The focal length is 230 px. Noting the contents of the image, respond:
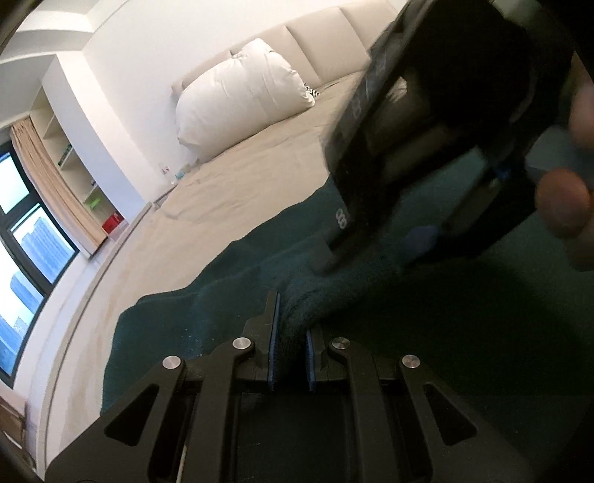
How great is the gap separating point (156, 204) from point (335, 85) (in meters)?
1.50

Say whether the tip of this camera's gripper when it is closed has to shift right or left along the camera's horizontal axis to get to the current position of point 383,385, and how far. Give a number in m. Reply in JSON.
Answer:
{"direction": "right", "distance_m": 0.032}

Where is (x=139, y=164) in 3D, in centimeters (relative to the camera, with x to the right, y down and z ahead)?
(-125.9, -64.0, 154.8)

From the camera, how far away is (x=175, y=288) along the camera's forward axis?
27.9 centimetres

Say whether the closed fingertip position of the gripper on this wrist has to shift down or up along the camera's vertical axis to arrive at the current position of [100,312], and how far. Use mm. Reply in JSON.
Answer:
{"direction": "down", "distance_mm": 115}

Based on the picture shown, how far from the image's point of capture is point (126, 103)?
133.1 centimetres

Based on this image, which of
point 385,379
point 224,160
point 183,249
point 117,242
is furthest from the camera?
point 117,242

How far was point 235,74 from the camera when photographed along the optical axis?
2.555 feet

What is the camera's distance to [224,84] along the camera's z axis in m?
0.79

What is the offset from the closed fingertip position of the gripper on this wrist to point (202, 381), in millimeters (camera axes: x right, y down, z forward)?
(-30, 13, -66)

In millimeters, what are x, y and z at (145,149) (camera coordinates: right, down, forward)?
(-1266, -795, 1617)

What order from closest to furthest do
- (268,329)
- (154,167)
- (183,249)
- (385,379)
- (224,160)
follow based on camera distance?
1. (385,379)
2. (268,329)
3. (183,249)
4. (224,160)
5. (154,167)

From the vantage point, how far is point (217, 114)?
0.84 meters

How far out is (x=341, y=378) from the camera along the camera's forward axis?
6.6 cm

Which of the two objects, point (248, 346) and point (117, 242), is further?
point (117, 242)

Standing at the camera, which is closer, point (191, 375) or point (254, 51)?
point (191, 375)

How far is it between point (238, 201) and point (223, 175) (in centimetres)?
25.3

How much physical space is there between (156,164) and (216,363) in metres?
2.10

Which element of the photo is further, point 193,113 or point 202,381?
point 193,113

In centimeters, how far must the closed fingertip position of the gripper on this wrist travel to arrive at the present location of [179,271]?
24.3

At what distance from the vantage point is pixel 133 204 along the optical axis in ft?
5.07

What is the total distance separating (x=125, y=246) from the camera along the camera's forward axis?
3.881ft

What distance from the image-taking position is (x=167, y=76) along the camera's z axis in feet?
4.21

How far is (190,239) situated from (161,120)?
1.73 m

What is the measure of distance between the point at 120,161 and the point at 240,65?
4.164 feet

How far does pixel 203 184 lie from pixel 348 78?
3.880 feet

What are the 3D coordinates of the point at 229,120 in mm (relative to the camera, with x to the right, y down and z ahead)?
(-255, -507, 854)
